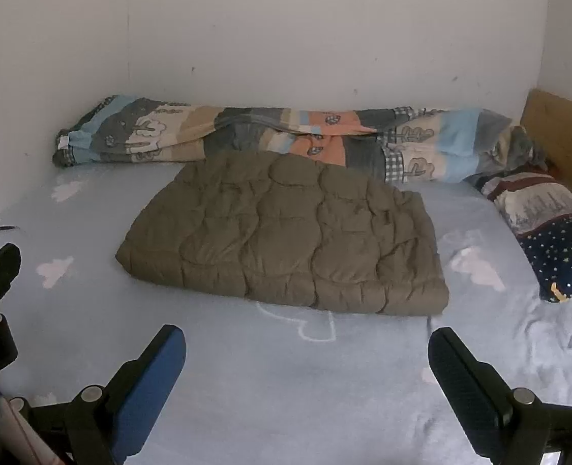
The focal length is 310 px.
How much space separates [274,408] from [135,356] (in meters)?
0.203

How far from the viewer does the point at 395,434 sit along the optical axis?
0.292 metres

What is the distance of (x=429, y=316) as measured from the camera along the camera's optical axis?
44.7cm

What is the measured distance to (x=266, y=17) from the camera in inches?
42.58

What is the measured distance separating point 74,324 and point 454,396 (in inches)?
20.07

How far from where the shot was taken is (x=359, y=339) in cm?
41.8

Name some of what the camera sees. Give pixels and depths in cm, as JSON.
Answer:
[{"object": "jacket", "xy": [287, 232], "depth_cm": 46.7}, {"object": "rolled patterned duvet", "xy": [292, 138], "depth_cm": 91.0}]

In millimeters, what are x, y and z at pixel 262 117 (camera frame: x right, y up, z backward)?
(-76, 358, -933)

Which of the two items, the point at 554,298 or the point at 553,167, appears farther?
the point at 553,167

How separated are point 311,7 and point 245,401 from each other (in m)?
1.327

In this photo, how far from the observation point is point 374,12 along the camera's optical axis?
1.006 meters

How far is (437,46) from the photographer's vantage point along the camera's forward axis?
1.032m

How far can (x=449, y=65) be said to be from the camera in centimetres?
106.3

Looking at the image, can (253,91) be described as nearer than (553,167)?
No

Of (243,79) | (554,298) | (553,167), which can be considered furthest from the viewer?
(243,79)

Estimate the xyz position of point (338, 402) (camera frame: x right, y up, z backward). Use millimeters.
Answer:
(61, -205, -336)

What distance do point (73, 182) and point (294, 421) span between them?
0.931m

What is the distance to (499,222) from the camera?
0.729m
